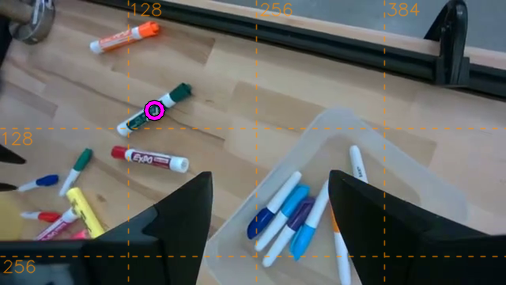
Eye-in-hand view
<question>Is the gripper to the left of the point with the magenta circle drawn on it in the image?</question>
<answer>No.</answer>
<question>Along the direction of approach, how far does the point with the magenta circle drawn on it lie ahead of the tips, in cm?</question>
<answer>23.6</answer>
